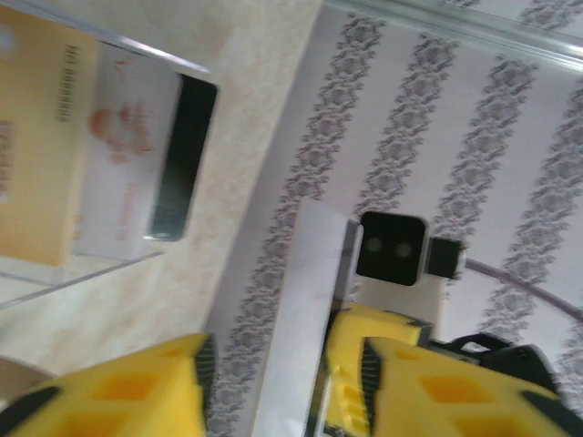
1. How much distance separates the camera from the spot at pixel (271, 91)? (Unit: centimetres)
49.8 centimetres
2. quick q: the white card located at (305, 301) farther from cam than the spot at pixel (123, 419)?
Yes
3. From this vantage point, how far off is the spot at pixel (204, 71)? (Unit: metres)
0.303 metres
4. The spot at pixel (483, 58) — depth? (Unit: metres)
0.613 metres
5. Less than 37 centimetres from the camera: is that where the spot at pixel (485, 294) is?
No
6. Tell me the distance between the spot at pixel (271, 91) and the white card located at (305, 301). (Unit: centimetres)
43.9 centimetres
